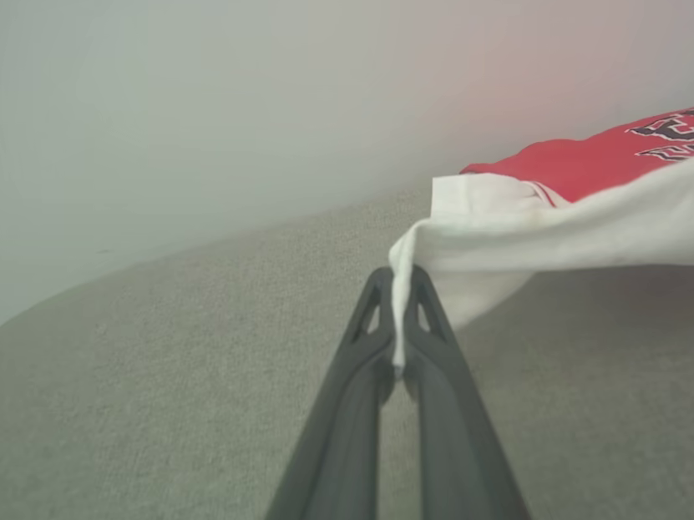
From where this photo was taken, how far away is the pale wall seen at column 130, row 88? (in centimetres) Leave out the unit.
41.1
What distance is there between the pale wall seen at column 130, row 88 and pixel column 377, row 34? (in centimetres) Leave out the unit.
24.0
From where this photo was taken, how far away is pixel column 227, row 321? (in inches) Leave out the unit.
10.0
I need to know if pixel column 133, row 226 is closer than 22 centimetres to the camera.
No
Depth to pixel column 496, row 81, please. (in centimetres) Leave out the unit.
39.2
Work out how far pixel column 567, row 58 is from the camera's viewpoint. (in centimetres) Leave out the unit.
37.6
